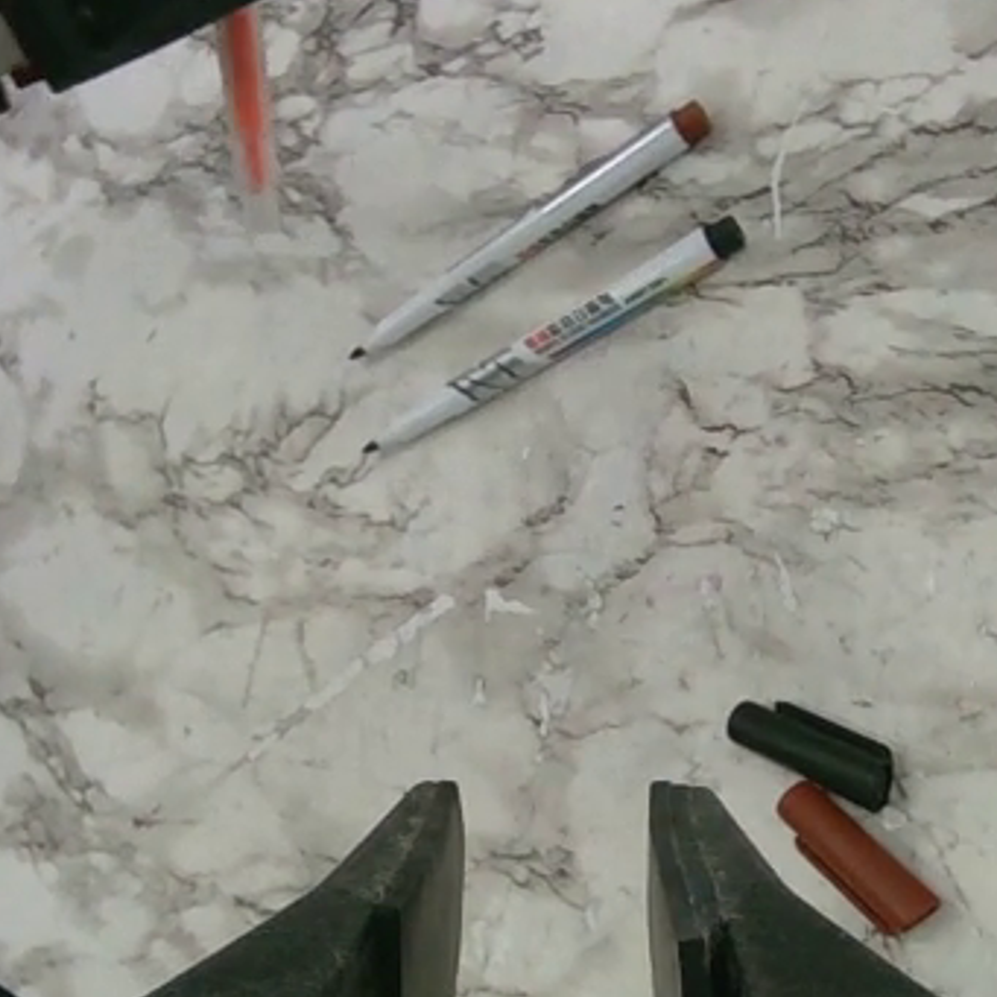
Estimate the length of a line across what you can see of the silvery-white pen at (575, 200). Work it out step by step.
Real span ≈ 13.5 cm
Edges: (352, 354), (706, 111)
Span in the image = sqrt((706 - 352)^2 + (354 - 111)^2) = 429 px
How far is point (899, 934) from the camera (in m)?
0.268
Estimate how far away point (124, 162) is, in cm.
52.3
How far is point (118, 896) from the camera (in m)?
0.420
